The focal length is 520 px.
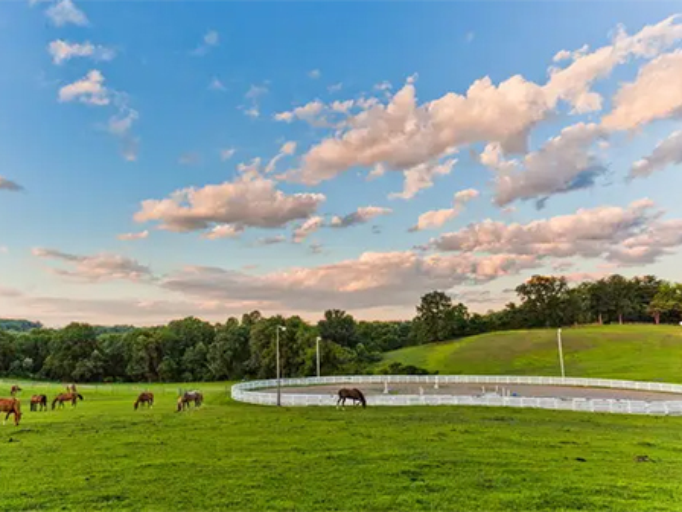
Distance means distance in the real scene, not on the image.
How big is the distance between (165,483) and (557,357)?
7161 cm

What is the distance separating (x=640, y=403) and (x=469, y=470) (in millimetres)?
19244

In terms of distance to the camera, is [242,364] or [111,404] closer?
[111,404]

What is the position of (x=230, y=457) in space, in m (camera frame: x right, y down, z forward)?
(-3.31, 6.04, 15.22)

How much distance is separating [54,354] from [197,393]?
55606 mm

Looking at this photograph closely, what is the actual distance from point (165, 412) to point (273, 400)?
22.7 ft

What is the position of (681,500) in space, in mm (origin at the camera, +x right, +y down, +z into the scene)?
(7526, 5443, 12062)

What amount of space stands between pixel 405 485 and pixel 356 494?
1368 millimetres

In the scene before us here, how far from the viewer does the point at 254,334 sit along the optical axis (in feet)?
246

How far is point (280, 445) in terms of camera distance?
56.2ft

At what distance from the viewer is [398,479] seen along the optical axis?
13028mm

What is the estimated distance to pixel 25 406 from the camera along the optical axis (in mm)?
32516

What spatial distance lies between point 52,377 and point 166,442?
70.2m

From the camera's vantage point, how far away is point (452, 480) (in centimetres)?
1285

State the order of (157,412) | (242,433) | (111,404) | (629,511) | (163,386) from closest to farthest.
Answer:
(629,511), (242,433), (157,412), (111,404), (163,386)

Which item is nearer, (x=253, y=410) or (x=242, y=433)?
(x=242, y=433)

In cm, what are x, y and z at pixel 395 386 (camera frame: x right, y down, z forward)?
(472, 1163, 4648)

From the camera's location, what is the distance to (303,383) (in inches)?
1877

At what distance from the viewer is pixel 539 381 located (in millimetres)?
48314

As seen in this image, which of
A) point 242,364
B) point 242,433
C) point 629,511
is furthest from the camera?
point 242,364

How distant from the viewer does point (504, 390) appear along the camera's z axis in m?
38.9

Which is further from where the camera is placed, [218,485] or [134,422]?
[134,422]

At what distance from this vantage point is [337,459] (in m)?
15.1
